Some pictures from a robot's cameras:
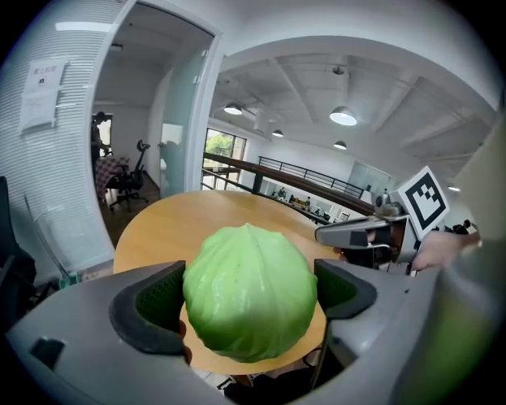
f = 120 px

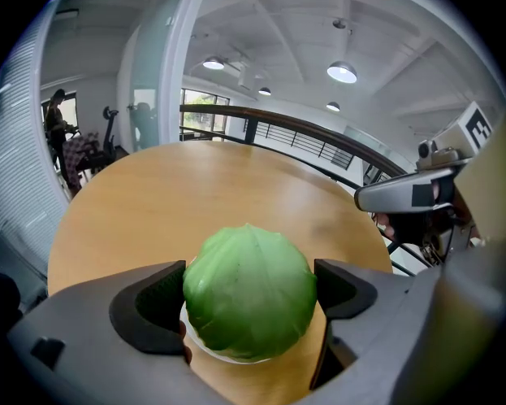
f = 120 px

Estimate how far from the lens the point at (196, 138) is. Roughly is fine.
It's 4.4m away.
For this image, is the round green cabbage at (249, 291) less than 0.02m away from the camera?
no
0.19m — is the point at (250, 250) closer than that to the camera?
yes
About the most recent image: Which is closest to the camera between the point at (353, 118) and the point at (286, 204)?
The point at (286, 204) sits closer.
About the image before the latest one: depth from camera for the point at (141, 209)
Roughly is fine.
Looks like 1.6m.
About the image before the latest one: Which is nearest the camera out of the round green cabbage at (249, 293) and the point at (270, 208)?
The round green cabbage at (249, 293) is the nearer one.
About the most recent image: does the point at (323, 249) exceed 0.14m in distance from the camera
yes
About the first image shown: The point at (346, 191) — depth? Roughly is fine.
About 5.2m.
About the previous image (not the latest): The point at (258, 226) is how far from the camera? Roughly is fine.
Maybe 0.6m.
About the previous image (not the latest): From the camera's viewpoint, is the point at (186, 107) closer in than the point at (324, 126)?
yes
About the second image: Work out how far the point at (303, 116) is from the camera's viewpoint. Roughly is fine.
Close to 4.7m.
